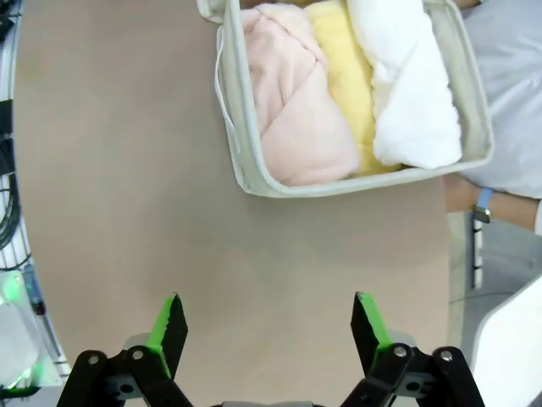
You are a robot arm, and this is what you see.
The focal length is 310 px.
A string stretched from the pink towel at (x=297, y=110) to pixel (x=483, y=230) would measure 1.914 m.
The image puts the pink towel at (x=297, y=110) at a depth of 0.271 m.
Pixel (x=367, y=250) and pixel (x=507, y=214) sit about 0.283 m from each other.
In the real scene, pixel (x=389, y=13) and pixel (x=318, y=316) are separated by 0.375 m, point to point.
